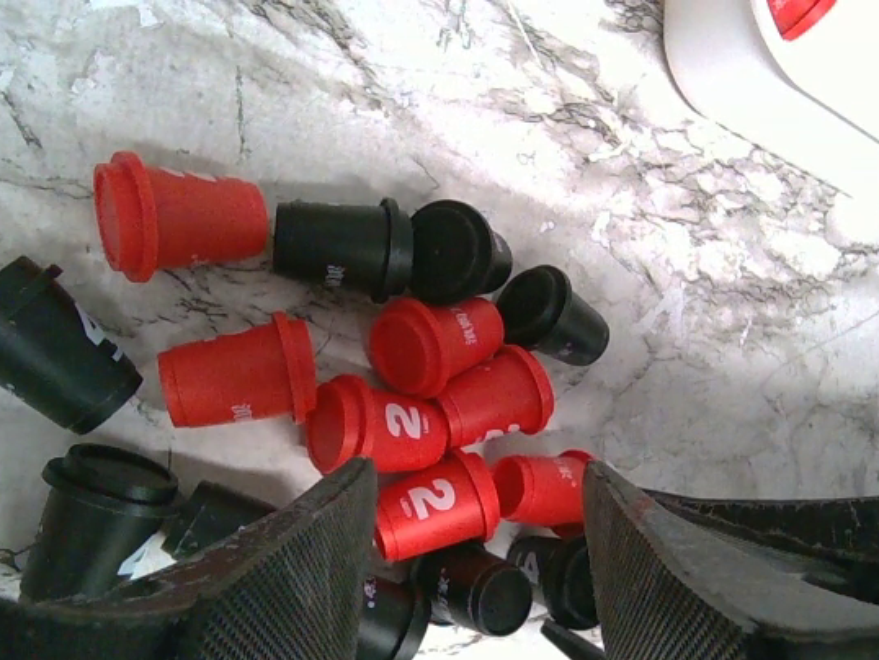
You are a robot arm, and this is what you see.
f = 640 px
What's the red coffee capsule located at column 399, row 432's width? 2.6 cm.
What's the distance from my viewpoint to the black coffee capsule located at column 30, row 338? 16.1 cm.
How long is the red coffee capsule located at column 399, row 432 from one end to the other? 4.7 cm.
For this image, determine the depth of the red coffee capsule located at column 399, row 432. 21.3 cm.
